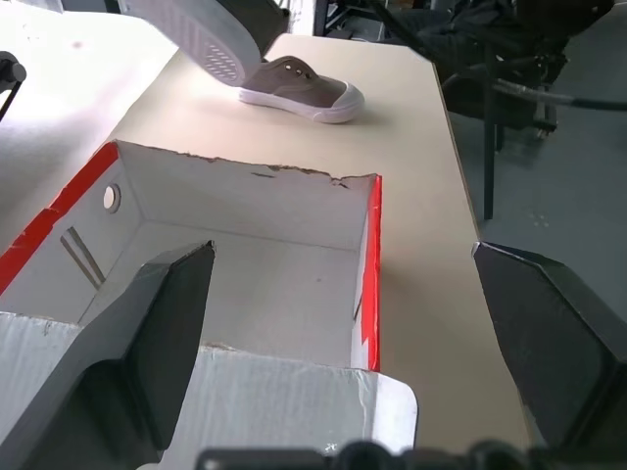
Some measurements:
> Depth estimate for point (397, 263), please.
about 31.7 centimeters
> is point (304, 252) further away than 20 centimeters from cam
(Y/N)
Y
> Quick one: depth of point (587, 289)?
about 7.3 centimeters
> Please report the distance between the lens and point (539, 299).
about 7.6 centimeters
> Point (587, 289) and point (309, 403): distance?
about 13.5 centimeters
